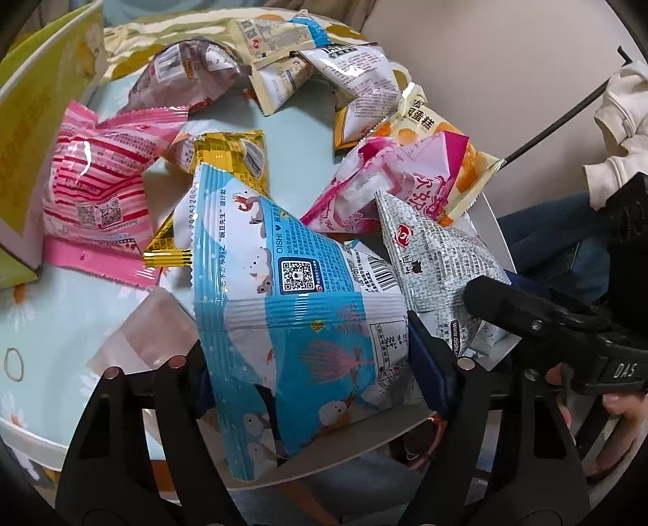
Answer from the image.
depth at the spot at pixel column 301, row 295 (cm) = 8
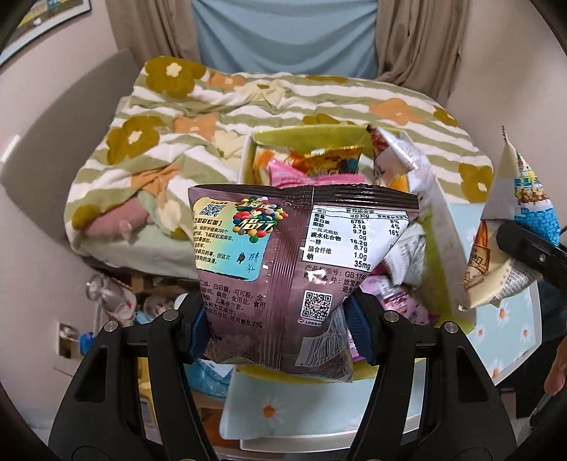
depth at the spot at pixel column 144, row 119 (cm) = 72
